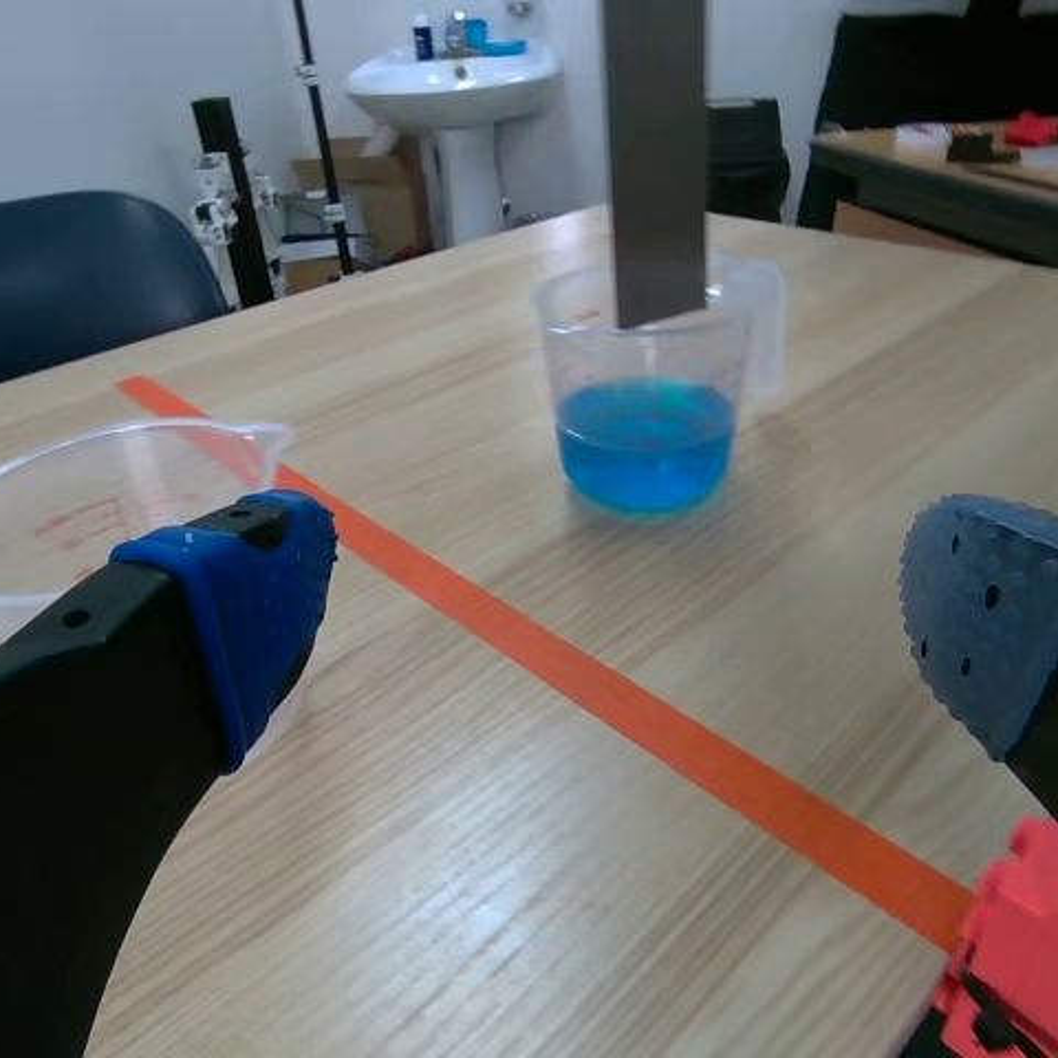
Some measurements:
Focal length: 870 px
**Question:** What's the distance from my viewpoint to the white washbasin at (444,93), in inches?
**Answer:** Approximately 90.9 inches.

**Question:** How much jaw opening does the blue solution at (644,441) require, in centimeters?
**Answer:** Approximately 7.2 centimeters.

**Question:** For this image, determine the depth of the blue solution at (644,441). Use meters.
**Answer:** Approximately 0.349 meters.

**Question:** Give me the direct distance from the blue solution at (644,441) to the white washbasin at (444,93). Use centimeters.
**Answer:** Approximately 230.1 centimeters.

